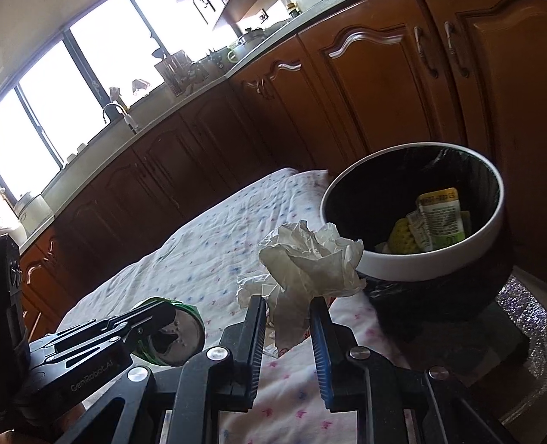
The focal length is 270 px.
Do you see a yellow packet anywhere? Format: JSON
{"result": true}
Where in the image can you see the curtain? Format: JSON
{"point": null}
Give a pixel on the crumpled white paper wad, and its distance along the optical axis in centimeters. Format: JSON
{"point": [305, 267], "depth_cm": 13.2}
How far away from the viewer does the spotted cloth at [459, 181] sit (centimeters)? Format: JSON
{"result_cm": null}
